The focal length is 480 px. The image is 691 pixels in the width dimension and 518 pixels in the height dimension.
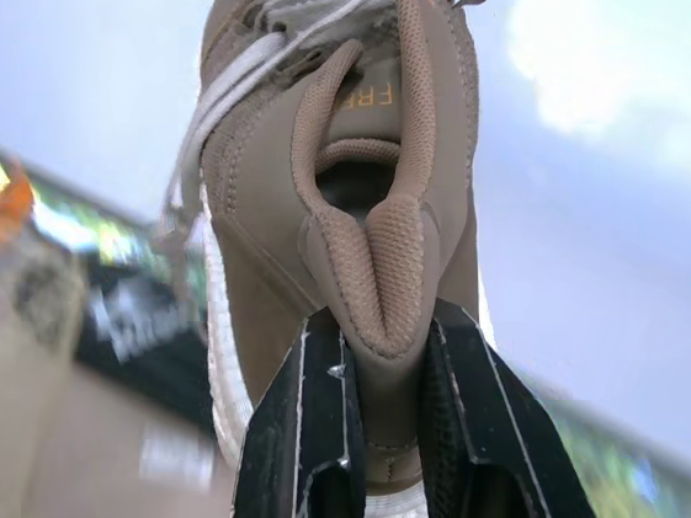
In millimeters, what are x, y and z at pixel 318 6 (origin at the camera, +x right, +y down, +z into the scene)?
(-8, -73, 139)

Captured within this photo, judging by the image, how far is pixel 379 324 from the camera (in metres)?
0.074

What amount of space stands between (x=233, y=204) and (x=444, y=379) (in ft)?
0.227

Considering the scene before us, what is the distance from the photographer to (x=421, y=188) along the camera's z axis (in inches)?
3.75

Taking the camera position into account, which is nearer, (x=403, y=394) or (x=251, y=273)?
(x=403, y=394)

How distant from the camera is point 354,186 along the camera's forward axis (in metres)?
0.115

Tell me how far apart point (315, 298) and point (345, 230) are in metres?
0.016

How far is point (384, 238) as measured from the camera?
0.081 meters

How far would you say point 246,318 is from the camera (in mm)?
117

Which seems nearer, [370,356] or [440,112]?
[370,356]

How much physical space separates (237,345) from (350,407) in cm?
6.3

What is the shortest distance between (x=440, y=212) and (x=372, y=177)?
0.075 feet

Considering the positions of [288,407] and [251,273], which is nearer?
[288,407]

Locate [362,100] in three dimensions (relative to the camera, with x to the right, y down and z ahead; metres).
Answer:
(0.004, -0.040, 0.121)

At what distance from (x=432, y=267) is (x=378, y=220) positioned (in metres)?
0.013

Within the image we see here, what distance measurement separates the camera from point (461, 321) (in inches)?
3.03

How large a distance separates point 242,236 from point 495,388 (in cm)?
6.8

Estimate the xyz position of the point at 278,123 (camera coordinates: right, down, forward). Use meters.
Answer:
(-0.016, -0.033, 0.116)

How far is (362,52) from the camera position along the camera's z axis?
0.128 m

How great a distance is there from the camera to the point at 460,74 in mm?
120

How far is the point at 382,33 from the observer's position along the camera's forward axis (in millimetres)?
129
